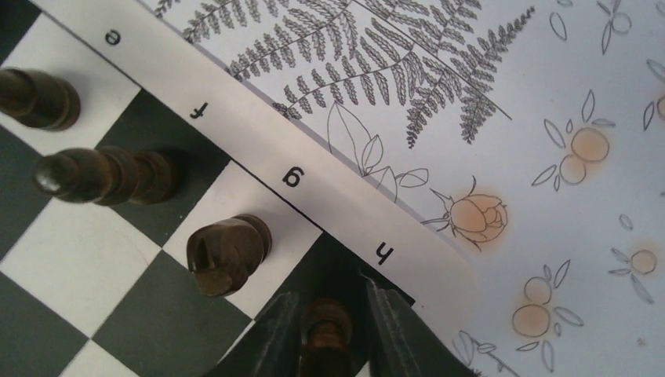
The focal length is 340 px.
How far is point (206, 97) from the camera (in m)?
0.108
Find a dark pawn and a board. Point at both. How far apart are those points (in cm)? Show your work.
Dark pawn: at (40, 101), depth ≈ 9.4 cm
Board: at (107, 313), depth ≈ 10.8 cm
Difference in the image plane ≈ 6.5 cm
Depth difference = 10.8 - 9.4 = 1.4 cm
Distance = √(difference in the image plane² + depth difference²) = √(6.5² + 1.4²) = 6.6 cm
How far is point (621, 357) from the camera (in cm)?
11.2
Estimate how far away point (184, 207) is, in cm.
10.8
